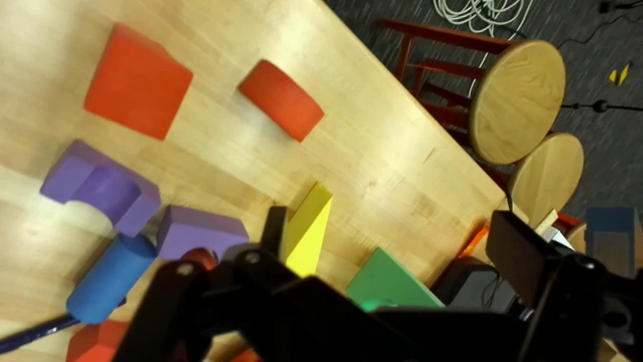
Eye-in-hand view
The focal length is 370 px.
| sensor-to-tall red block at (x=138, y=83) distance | 0.162 m |
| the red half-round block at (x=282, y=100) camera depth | 0.318 m |
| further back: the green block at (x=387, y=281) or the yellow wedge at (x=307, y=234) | the green block |
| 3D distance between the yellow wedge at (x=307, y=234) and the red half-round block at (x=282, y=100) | 0.136 m |
